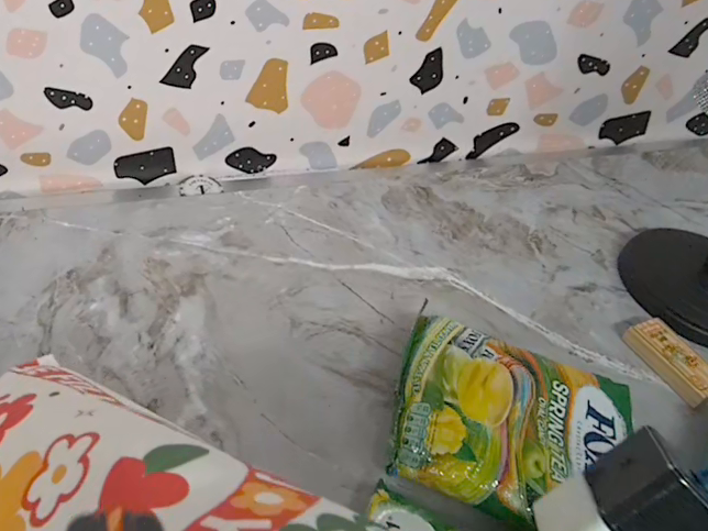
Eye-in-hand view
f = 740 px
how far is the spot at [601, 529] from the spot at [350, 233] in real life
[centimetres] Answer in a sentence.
It's about 41.2 cm.
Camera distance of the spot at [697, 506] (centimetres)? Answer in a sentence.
Its depth is about 25.6 cm.
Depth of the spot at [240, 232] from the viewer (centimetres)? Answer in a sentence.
I'd estimate 61.8 cm.
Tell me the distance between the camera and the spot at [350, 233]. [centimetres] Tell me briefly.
65.0 cm from the camera.
